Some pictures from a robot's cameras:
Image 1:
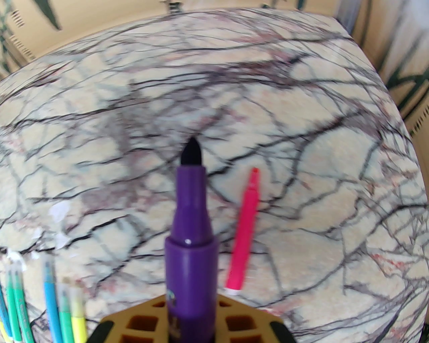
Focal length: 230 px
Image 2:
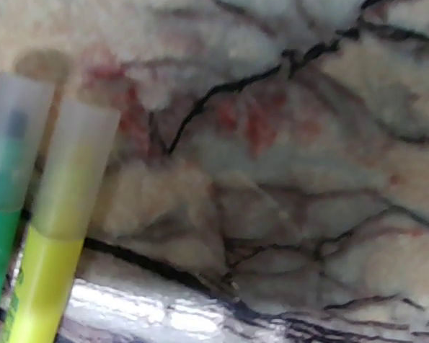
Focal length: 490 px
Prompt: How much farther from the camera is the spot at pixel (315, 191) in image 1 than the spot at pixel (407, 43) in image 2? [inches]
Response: 3.1 in

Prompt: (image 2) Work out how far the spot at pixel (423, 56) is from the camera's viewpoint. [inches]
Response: approx. 5.1 in

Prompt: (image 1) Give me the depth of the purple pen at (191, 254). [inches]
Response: approx. 2.0 in

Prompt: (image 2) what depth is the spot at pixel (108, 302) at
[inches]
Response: approx. 5.4 in

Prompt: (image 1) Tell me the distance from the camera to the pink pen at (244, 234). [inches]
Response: approx. 7.5 in

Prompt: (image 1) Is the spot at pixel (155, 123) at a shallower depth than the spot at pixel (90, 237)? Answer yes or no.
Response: no

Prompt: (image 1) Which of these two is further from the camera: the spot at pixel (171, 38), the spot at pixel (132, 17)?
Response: the spot at pixel (132, 17)

